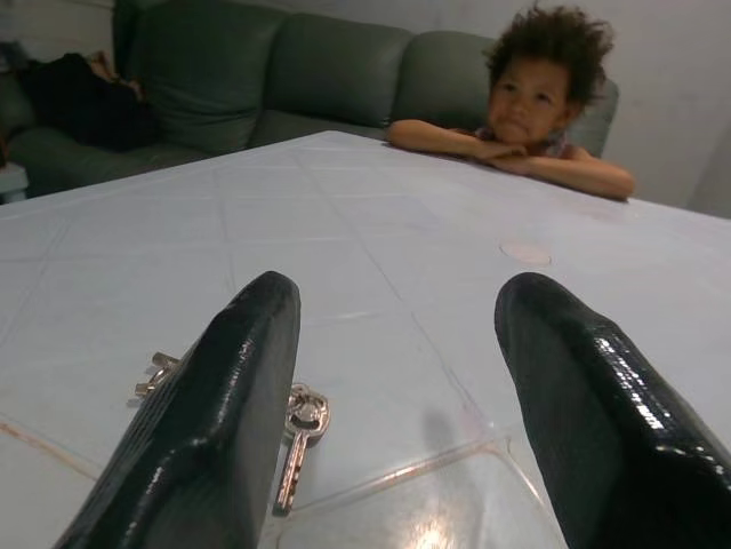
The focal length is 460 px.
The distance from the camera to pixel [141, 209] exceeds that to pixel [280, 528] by 23.3 cm.
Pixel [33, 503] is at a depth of 15.6 cm.
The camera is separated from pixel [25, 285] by 26.8 cm.
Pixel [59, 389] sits 20.2 cm from the camera.
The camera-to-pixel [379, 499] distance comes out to 17.8 cm.
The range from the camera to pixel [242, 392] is 6.1 cm.
